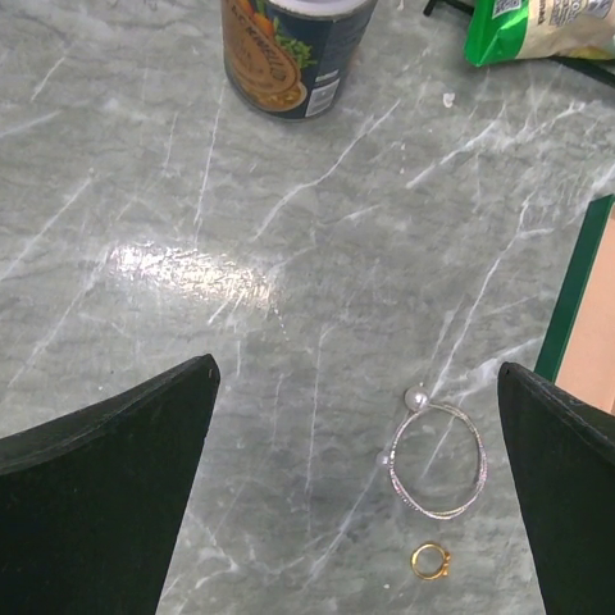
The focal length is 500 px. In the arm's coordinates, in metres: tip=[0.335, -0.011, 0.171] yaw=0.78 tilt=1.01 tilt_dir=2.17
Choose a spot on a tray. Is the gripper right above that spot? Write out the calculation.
Tray: at (607, 320)
Spot straight below the gripper: (293, 366)
Offset right in the image ≈ 0.218 m
Offset up in the image ≈ 0.035 m
Image right, in the arm's axes = (cos(yaw), sin(yaw)) = (cos(0.78), sin(0.78)) = (0.711, 0.703)
Image up, in the arm's axes = (-sin(yaw), cos(yaw)) = (-0.703, 0.711)
Move = offset right × image right + offset up × image up = 0.218 × (0.711, 0.703) + 0.035 × (-0.703, 0.711) = (0.130, 0.178) m
Target = tip + move = (0.335, -0.011) + (0.130, 0.178) = (0.465, 0.167) m
Length of the move = √(0.130² + 0.178²) = 0.220 m
Lined up (within 0.02 m)? 0.220 ≥ 0.02, so no
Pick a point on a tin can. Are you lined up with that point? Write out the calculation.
Tin can: at (292, 51)
Spot straight below the gripper: (293, 366)
Offset right in the image ≈ -0.015 m
Offset up in the image ≈ 0.143 m
Image right, in the arm's axes = (cos(yaw), sin(yaw)) = (cos(0.78), sin(0.78)) = (0.711, 0.703)
Image up, in the arm's axes = (-sin(yaw), cos(yaw)) = (-0.703, 0.711)
Move = offset right × image right + offset up × image up = -0.015 × (0.711, 0.703) + 0.143 × (-0.703, 0.711) = (-0.111, 0.091) m
Target = tip + move = (0.335, -0.011) + (-0.111, 0.091) = (0.224, 0.080) m
Length of the move = √((-0.111)² + 0.091²) = 0.144 m
Lined up (within 0.02 m)? 0.144 ≥ 0.02, so no
